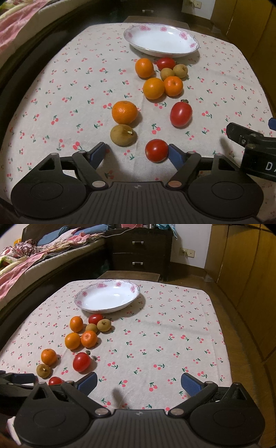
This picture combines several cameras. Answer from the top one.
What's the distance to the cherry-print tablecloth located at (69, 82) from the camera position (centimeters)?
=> 22.1cm
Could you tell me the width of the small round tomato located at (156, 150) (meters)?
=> 0.028m
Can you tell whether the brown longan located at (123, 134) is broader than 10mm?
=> yes
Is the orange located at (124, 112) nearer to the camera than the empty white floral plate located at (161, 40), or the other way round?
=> the orange
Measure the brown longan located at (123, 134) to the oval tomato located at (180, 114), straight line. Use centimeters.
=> 7.9cm
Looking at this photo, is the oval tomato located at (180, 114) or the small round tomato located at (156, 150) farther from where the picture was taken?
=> the oval tomato
